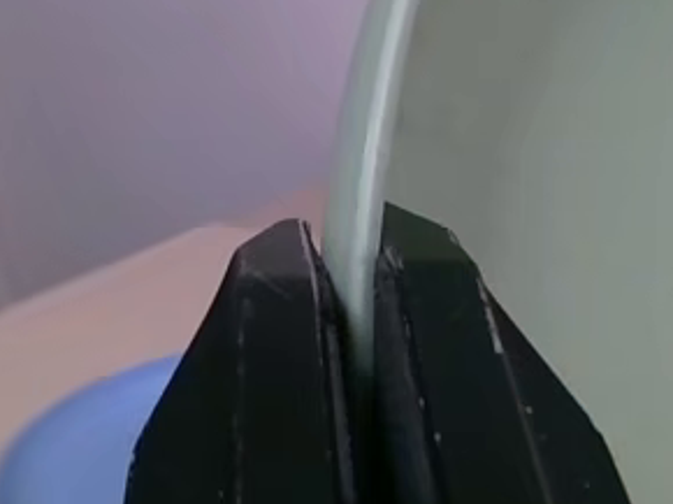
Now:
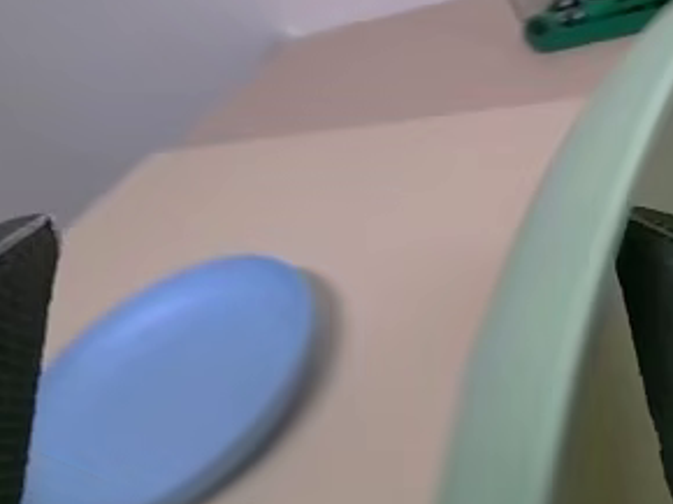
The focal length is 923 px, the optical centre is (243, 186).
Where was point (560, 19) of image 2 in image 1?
hidden
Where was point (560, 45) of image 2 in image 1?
hidden
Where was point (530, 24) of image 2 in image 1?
hidden
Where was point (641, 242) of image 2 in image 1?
on the gripper
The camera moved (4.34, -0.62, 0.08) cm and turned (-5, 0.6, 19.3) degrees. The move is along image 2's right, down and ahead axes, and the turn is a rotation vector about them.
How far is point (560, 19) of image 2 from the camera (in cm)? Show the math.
Match in image 1: hidden, so can't triangulate
Estimated depth: about 60.1 cm
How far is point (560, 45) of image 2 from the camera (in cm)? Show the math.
Match in image 1: hidden, so can't triangulate
Estimated depth: about 59.3 cm
